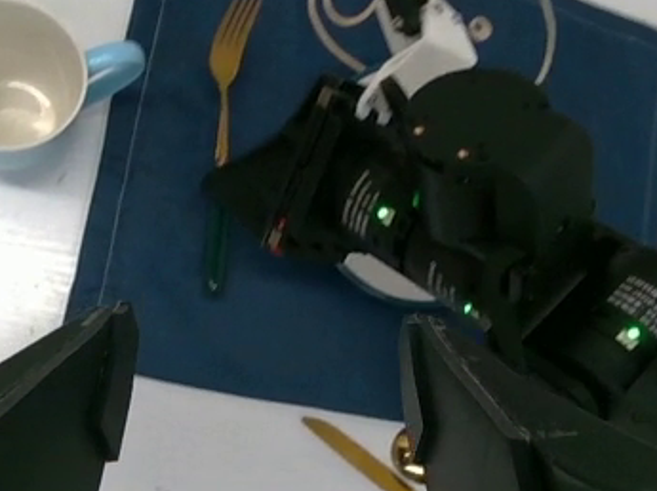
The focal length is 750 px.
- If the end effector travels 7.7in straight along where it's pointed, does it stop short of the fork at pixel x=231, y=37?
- Yes.
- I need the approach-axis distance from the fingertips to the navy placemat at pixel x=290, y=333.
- 7.8in.
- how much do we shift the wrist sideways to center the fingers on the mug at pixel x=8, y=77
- From here, 6.8in to the left.
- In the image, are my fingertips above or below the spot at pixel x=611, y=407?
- The fingertips appear above the spot at pixel x=611, y=407 in the image.
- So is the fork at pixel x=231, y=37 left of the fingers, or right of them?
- Confirmed: left.
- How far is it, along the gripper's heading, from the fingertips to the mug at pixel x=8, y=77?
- 11.5in in the pointing direction.
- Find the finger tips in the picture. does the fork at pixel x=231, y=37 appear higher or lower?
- In the picture, the fork at pixel x=231, y=37 appears higher than the finger tips.
